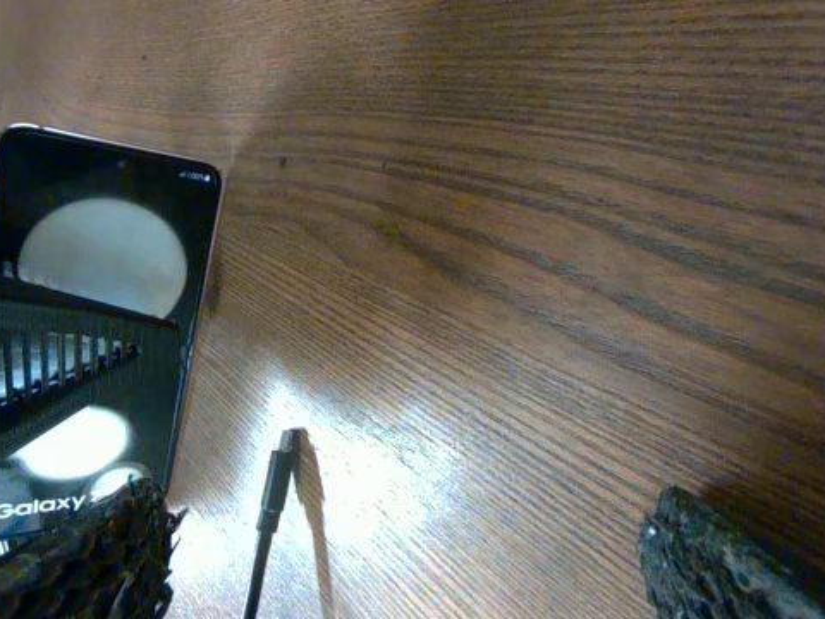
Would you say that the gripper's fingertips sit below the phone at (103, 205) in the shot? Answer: yes
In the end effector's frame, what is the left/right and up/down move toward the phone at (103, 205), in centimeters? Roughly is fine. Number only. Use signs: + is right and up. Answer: -11, 2
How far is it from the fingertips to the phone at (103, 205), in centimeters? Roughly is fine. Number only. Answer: 17
